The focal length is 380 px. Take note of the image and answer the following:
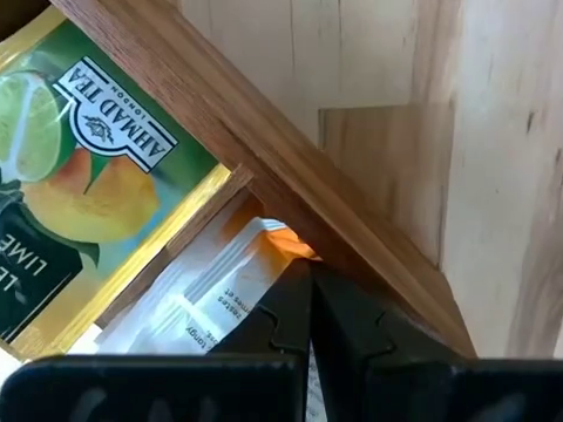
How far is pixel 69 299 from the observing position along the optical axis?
94mm

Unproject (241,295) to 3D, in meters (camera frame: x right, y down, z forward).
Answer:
(-0.011, 0.024, 0.105)

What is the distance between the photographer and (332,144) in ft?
0.391

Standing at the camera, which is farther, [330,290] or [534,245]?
[534,245]

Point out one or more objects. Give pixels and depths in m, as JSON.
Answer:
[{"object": "brown wooden box", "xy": [290, 164], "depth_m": 0.095}, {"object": "orange-and-white paper tea sachet", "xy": [210, 307], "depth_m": 0.105}]

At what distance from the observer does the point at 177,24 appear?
0.105 meters

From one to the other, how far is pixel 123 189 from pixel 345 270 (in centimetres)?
6.0

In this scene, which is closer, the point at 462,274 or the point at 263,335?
the point at 263,335

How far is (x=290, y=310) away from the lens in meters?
0.073

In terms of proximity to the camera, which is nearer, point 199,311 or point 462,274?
point 199,311

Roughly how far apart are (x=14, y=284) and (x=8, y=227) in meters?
0.014

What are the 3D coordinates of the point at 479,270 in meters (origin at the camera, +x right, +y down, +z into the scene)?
(0.066, 0.020, 0.127)

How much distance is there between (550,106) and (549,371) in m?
0.096

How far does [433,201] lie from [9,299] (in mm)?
120

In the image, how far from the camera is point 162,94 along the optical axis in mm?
85

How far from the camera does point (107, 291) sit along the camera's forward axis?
95 mm

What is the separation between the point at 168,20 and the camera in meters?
0.102

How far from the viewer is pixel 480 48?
0.102 meters
